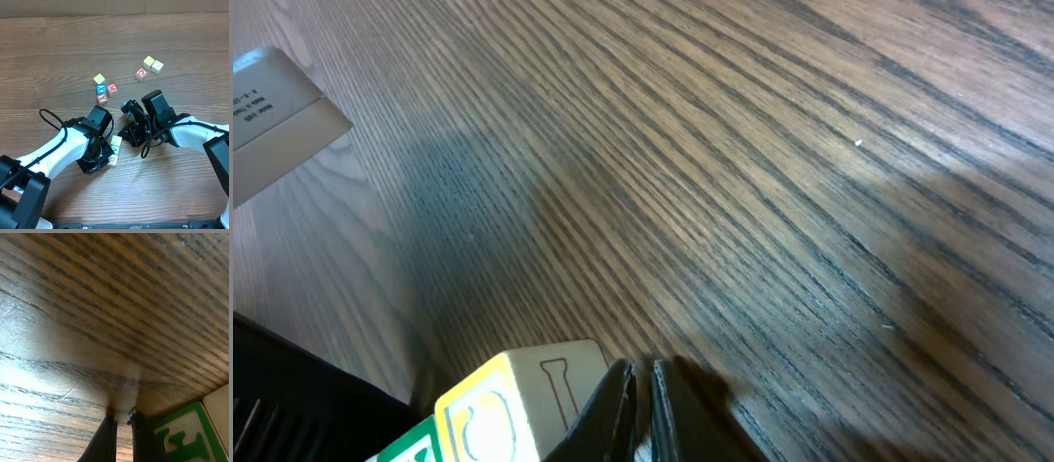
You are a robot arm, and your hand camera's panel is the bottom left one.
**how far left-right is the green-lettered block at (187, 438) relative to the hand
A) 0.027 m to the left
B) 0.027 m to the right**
B) 0.027 m to the right

